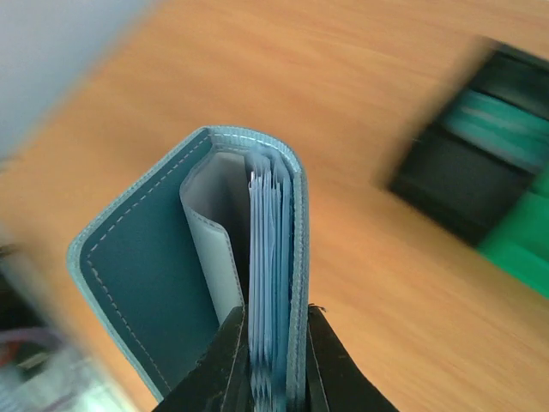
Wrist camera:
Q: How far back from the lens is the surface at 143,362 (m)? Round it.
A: Approximately 0.12 meters.
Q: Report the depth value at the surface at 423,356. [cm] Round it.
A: Approximately 33 centimeters.
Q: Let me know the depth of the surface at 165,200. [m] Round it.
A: Approximately 0.11 meters.
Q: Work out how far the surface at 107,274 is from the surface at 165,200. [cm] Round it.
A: Approximately 3 centimeters.
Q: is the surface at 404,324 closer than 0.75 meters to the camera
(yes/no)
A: Yes.
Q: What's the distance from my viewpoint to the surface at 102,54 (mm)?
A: Approximately 595 millimeters.
